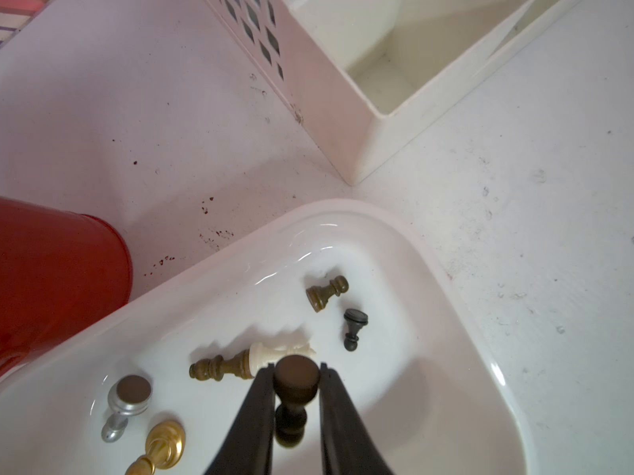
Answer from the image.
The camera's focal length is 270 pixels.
(1) Say the depth of point (201, 65). (in cm) Roughly is fine. Reply in plain English.
Solution: It's 21 centimetres away.
(2) Say the depth of point (543, 241). (in cm) Roughly is fine. Reply in plain English.
Solution: It's 20 centimetres away.
(3) Say the depth of point (71, 129). (in cm) Roughly is fine. Reply in plain English.
Solution: It's 20 centimetres away.
